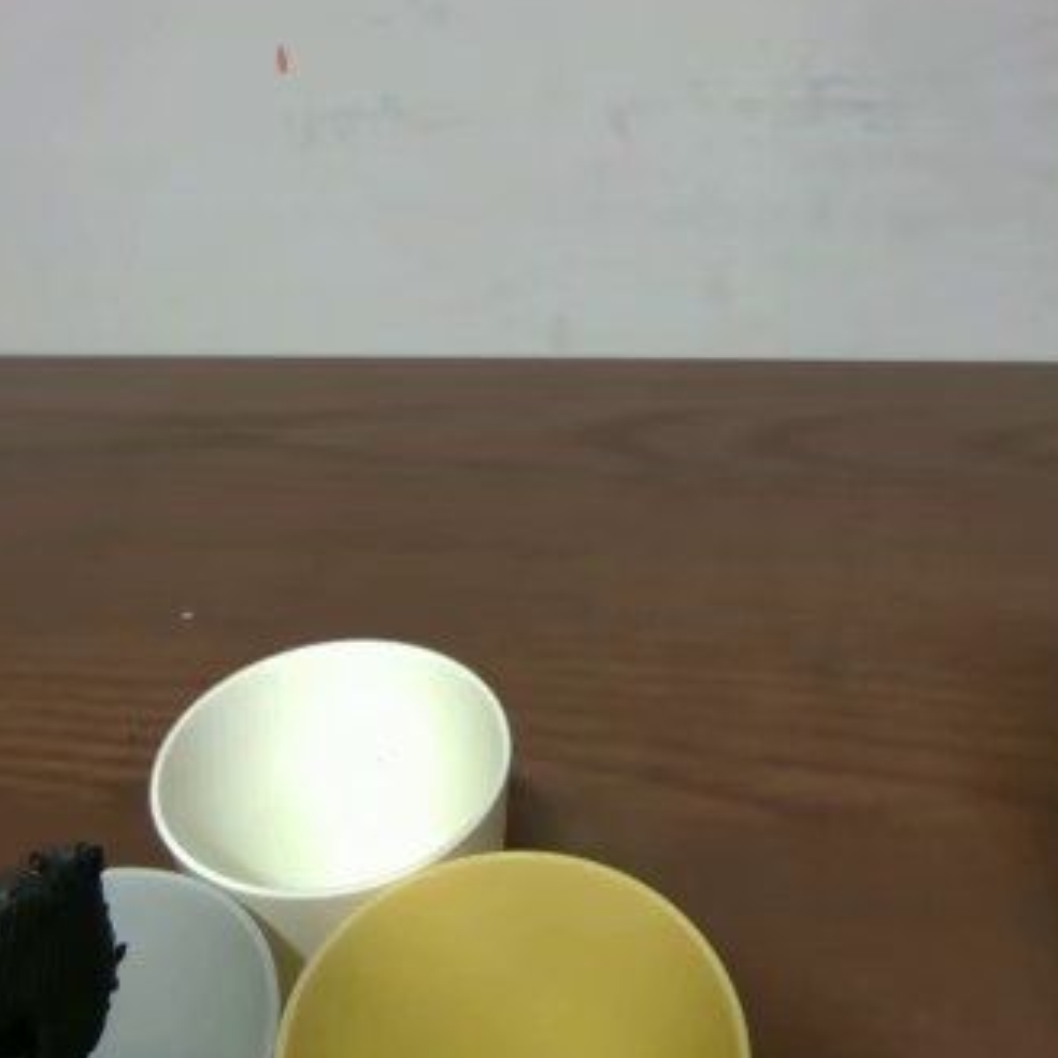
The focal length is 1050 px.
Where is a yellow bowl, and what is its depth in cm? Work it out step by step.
Position in the image: (514, 982)
Edges: (304, 974), (724, 974)
Apparent size = 724 - 304 = 420 px
Actual size: about 7.4 cm
Depth = focal length * actual size / apparent size = 1050 * 7.4 / 420 = 18.5 cm
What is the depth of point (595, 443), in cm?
52.9
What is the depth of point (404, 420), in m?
0.556
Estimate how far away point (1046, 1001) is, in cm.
26.5
